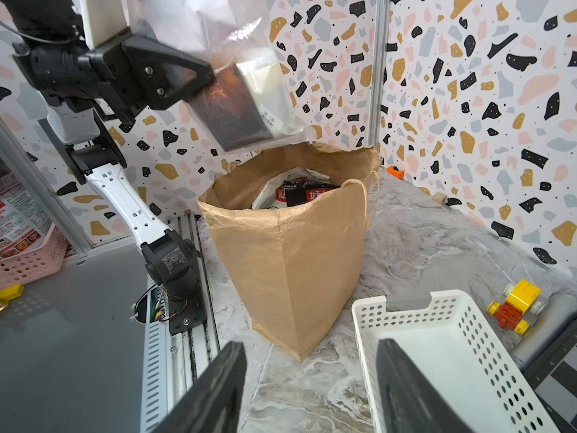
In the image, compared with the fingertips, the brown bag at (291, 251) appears higher.
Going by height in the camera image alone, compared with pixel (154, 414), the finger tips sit higher.
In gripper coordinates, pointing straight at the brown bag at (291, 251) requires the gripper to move down.
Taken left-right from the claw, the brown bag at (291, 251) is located 0.029m left.
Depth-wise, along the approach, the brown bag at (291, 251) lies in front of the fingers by 0.205m.
